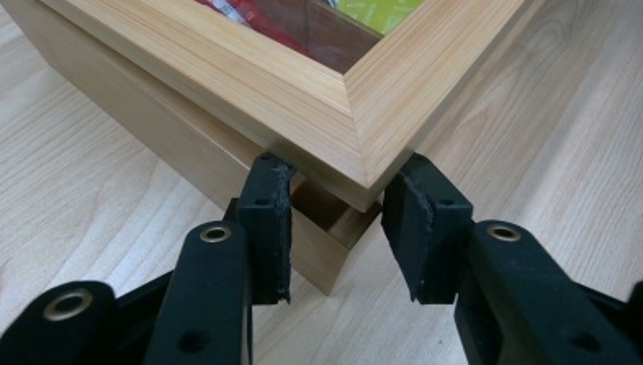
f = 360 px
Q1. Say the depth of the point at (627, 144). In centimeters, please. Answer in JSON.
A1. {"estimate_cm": 22.3}

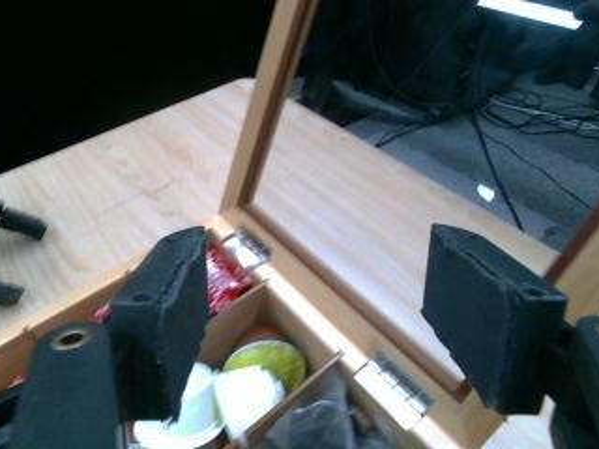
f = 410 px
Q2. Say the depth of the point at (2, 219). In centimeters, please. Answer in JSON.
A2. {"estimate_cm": 37.9}

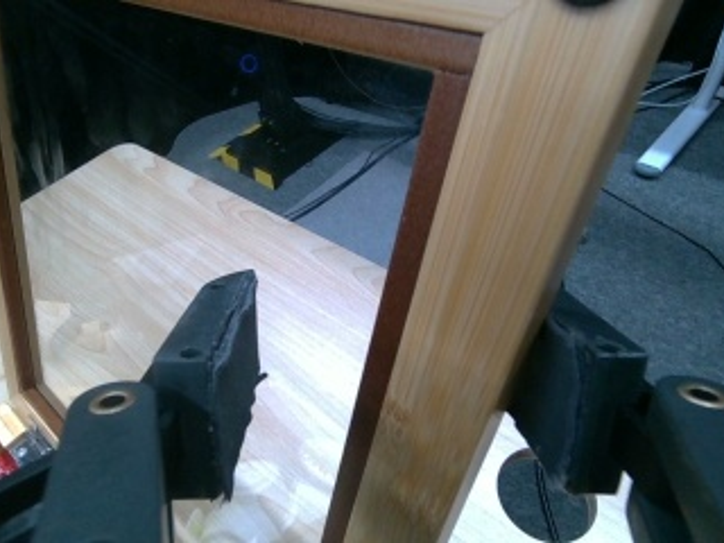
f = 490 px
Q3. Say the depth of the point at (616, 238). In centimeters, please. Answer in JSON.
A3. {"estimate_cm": 127.8}

